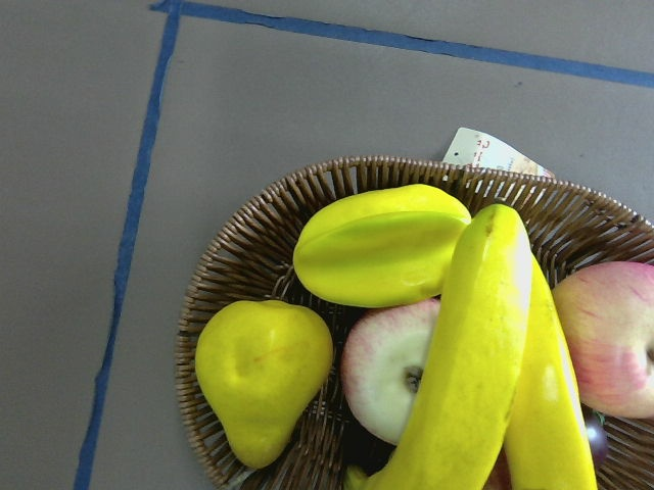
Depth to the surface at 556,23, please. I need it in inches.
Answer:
12.8
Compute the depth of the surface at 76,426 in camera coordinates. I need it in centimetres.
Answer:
31.0
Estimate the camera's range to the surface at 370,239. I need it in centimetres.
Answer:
24.3
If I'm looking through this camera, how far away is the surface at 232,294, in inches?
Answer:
11.4
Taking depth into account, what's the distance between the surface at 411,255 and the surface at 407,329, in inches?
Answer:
1.5
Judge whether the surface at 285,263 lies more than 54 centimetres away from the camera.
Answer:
no
